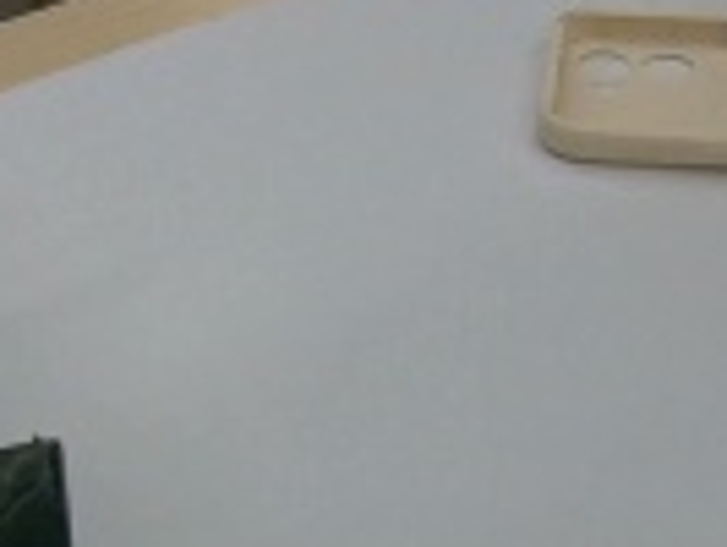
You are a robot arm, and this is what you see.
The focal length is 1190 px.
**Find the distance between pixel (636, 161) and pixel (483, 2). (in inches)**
about 4.8 in

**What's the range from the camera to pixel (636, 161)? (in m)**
about 0.360 m

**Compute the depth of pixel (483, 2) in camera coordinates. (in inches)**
about 17.9 in

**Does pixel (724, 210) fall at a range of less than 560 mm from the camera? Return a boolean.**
true

